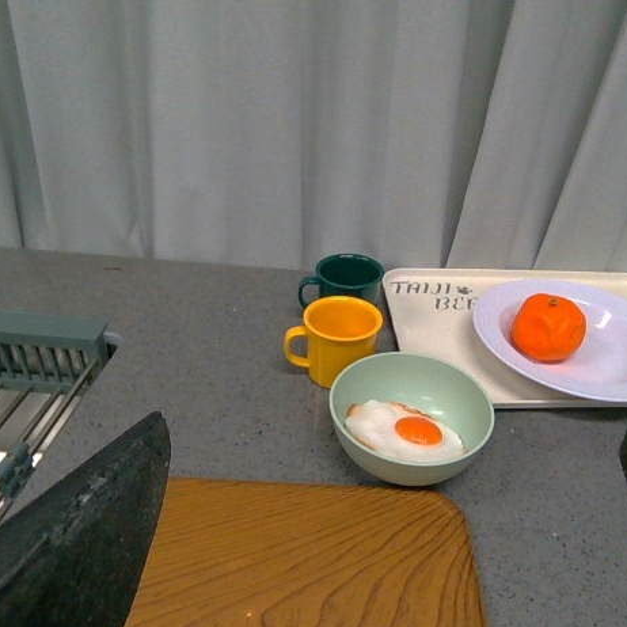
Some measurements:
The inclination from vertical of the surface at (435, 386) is 27 degrees.
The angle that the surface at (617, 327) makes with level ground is 33 degrees.
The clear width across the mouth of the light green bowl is 12.7 centimetres.
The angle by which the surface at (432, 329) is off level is 2 degrees.
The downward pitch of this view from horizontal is 31 degrees.
